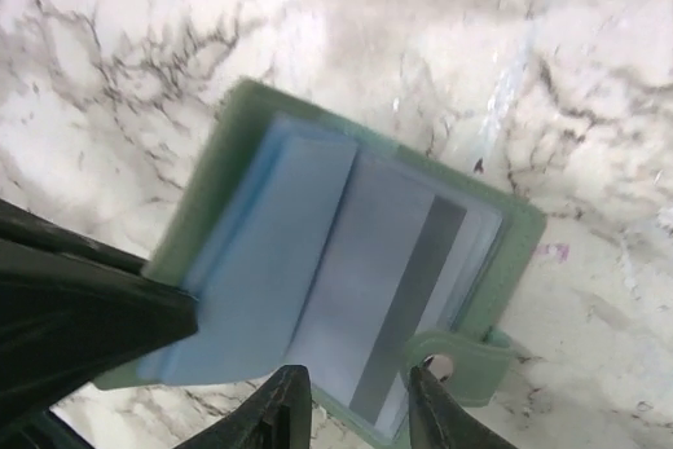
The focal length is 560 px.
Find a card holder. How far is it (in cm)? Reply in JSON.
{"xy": [399, 241], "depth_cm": 19.8}
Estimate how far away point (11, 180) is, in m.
0.320
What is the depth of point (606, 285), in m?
0.172
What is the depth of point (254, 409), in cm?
11.0
